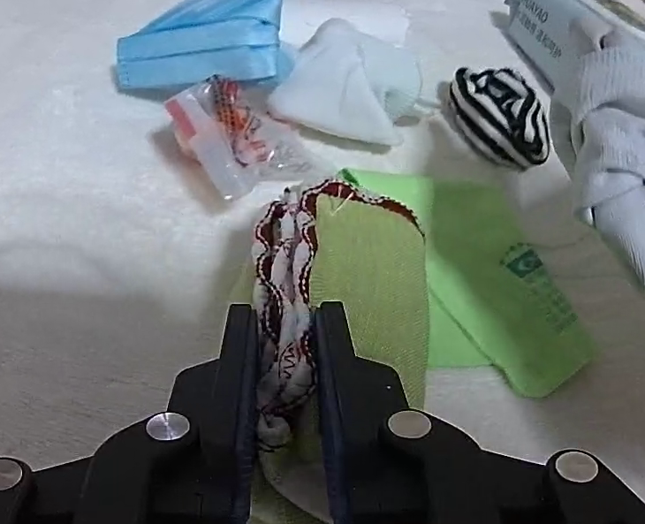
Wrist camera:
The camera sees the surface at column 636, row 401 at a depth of 7.3 inches.
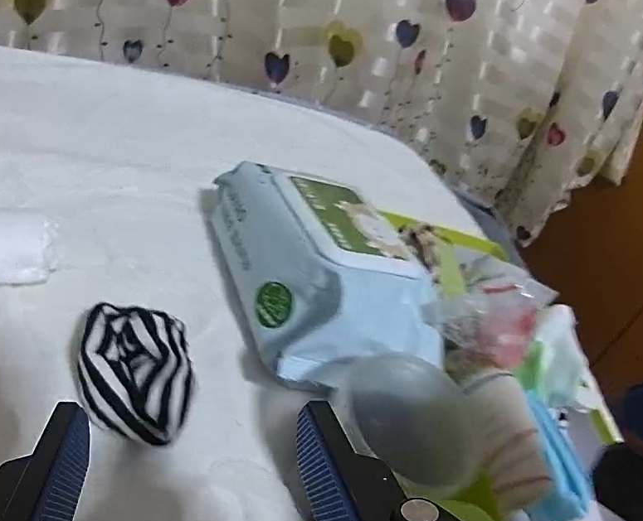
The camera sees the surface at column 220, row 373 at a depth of 9.6 inches.
